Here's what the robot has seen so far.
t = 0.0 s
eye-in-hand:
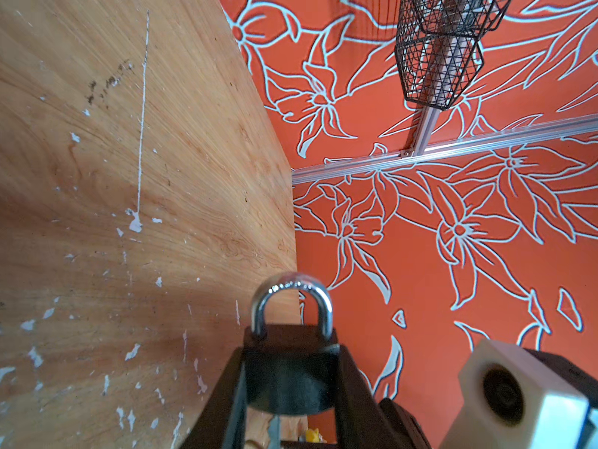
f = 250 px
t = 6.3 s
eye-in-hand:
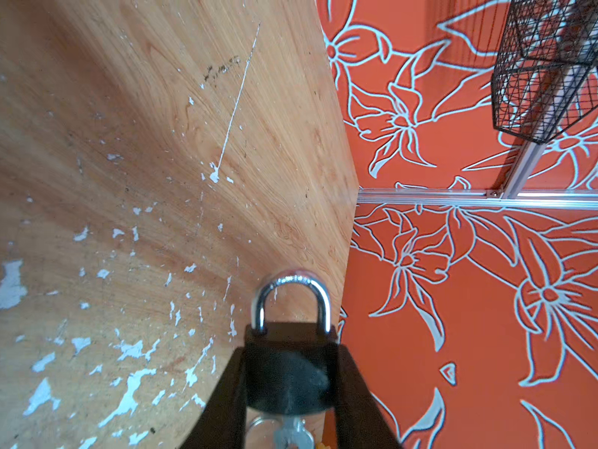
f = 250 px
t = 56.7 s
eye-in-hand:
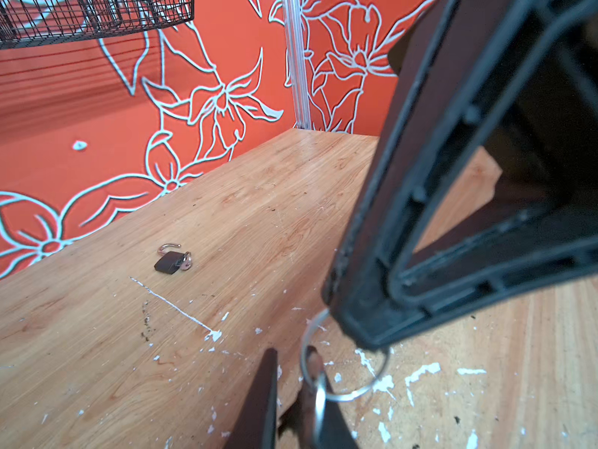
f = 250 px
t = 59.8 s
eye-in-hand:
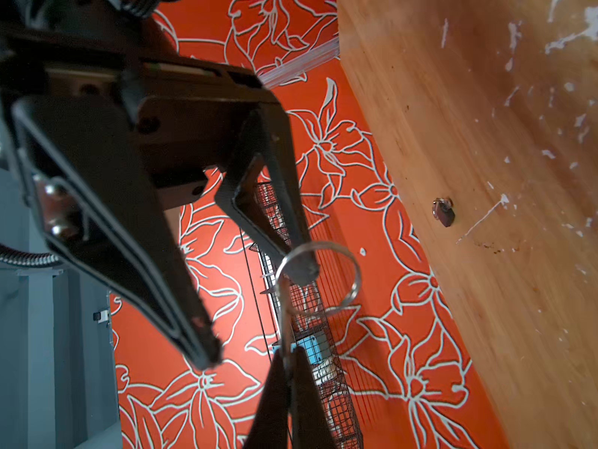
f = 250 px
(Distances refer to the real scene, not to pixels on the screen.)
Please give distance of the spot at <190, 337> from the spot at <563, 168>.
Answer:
Approximately 270 millimeters.
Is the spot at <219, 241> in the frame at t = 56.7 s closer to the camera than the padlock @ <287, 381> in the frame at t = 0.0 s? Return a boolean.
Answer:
False
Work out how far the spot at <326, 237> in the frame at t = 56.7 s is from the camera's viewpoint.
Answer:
Approximately 348 millimeters.
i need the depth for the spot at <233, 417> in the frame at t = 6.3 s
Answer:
Approximately 62 millimeters.
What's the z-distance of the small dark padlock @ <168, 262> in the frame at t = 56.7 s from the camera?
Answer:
Approximately 335 millimeters.
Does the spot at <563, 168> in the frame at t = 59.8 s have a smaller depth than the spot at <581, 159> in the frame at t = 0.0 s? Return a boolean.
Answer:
True
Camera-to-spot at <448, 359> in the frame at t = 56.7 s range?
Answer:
Approximately 212 millimeters.
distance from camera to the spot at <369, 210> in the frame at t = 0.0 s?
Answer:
Approximately 785 millimeters.
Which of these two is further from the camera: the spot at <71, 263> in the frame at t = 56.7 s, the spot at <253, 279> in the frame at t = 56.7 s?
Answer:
The spot at <71, 263> in the frame at t = 56.7 s.
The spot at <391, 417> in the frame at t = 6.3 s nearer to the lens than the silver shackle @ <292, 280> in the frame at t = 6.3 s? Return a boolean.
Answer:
False
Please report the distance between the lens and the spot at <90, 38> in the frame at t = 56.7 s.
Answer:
Approximately 364 millimeters.
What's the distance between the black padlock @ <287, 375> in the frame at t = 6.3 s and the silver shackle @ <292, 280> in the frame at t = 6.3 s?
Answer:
Approximately 27 millimeters.
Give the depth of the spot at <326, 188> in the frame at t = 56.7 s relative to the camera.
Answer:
Approximately 453 millimeters.
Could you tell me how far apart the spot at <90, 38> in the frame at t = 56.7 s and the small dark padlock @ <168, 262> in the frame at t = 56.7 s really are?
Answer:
Approximately 348 millimeters.
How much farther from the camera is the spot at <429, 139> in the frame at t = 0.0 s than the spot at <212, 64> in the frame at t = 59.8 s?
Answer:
647 millimeters.
